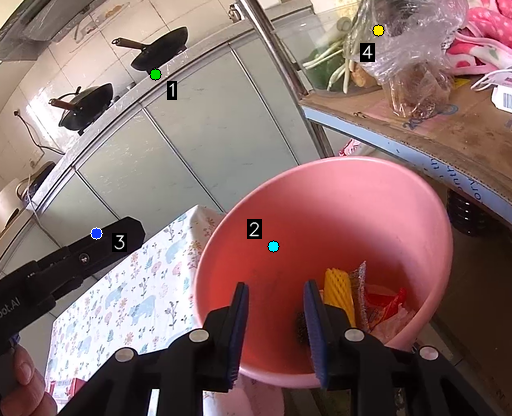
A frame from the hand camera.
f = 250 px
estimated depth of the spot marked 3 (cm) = 11.1
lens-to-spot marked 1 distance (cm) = 77.3
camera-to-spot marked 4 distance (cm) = 25.6
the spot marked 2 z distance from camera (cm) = 30.0
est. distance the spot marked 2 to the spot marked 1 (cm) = 81.7
